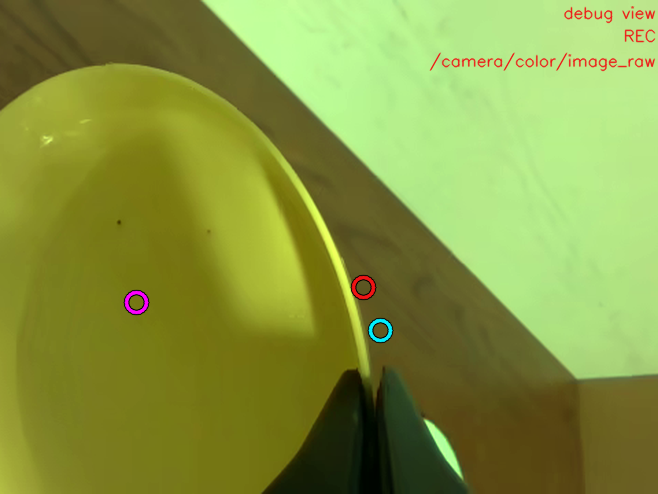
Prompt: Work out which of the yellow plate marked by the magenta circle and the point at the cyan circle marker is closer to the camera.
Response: yellow plate marked by the magenta circle

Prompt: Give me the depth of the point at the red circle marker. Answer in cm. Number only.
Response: 46.1

